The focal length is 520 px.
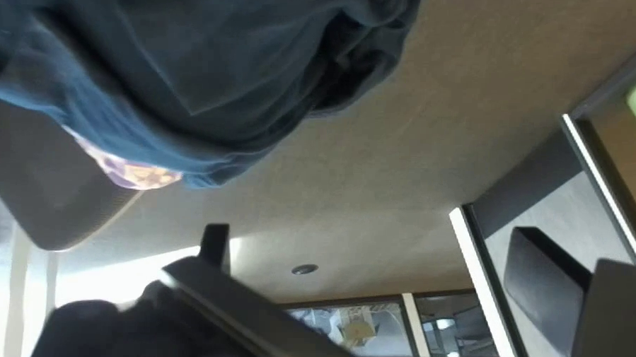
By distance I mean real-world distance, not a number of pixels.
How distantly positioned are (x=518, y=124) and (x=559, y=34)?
61.2 centimetres

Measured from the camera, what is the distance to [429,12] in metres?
1.807

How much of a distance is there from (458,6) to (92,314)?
6.189ft

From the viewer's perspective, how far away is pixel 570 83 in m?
2.332

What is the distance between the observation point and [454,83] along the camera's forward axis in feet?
7.190

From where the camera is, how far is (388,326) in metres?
4.885

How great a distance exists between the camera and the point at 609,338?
0.100 m

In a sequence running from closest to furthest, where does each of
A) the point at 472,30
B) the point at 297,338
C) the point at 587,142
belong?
the point at 297,338 → the point at 472,30 → the point at 587,142

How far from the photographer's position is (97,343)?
90 millimetres

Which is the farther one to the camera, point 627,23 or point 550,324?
point 627,23

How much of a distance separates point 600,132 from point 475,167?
0.590 m

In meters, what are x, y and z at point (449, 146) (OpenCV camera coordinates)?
(0.646, -0.159, 2.643)

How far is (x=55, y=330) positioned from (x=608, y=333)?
0.335 feet

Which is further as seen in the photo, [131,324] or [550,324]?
[550,324]

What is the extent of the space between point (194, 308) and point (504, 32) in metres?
2.064

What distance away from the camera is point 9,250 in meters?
3.030

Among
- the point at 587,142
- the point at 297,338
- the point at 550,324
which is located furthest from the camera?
the point at 587,142

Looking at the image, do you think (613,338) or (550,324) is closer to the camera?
(613,338)

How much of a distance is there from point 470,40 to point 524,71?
365mm

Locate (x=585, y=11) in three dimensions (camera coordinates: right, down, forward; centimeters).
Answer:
(94.5, -59.5, 193.2)

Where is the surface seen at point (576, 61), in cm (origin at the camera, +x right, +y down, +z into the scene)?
(103.5, -47.6, 219.2)

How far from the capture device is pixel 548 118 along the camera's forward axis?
2.555 m

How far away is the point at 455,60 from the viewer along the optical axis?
2053 millimetres
